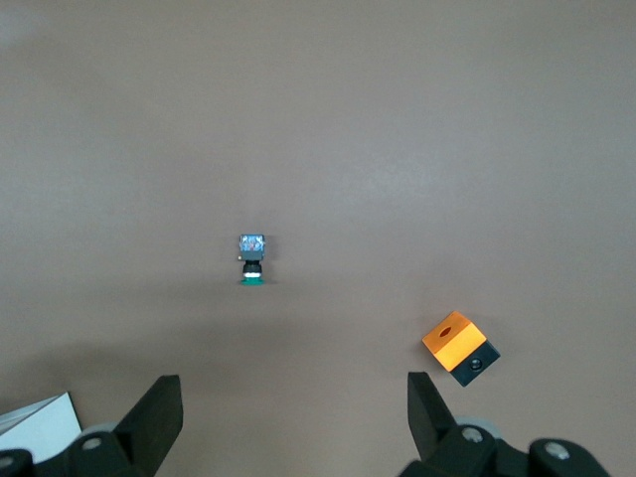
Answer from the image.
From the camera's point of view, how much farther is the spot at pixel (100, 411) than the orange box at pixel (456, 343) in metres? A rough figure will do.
0.09

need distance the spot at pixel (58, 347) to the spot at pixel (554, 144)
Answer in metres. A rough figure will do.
0.87

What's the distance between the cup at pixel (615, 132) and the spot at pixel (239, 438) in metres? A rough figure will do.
not found

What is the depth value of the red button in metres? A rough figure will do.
no red button in view

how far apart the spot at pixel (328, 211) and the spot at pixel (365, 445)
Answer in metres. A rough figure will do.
0.39

